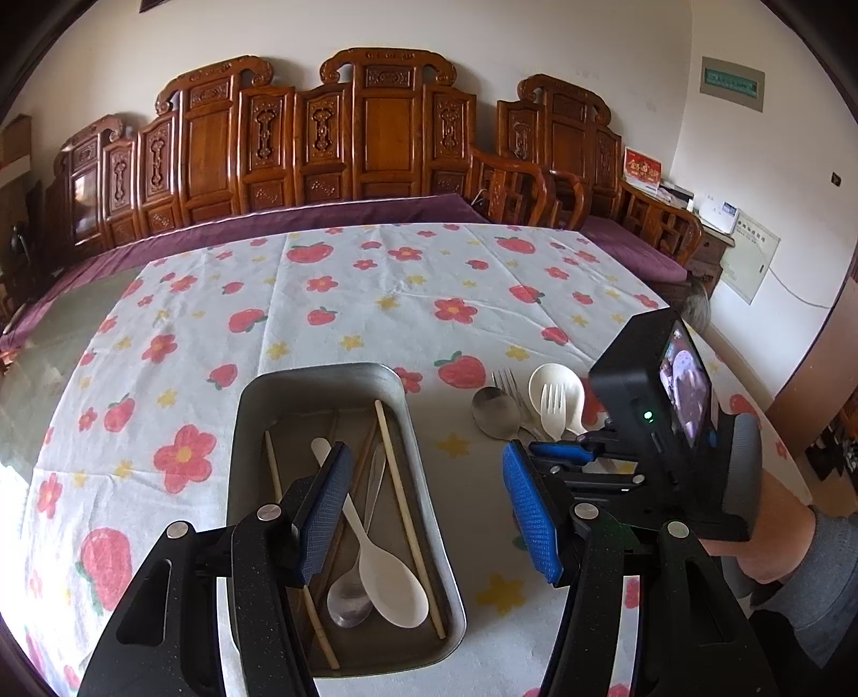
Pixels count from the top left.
> If this image were split down the middle into two tiles, which tile would hold the part of the metal tray near 293,405, left or right?
a) right
b) left
b)
> If a photographer sorted just the white plastic fork near 552,407 and the white spoon near 391,586 into near and far layers, would the white spoon near 391,586 go in the foreground or the background?
a) the background
b) the foreground
b)
> Towing the white spoon near 391,586 and the white plastic fork near 552,407 away from the lens together, is the white plastic fork near 552,407 the trailing one?
a) yes
b) no
b)
> If this photo were flipped horizontally, left to right, would the white plastic fork near 552,407 be on the right or left side of the white spoon near 391,586?
a) right
b) left
b)
> If a card slides sideways across the lens and the white plastic fork near 552,407 is still visible after the white spoon near 391,586 is hidden, which side did the card come from, left or right?
a) right
b) left
b)
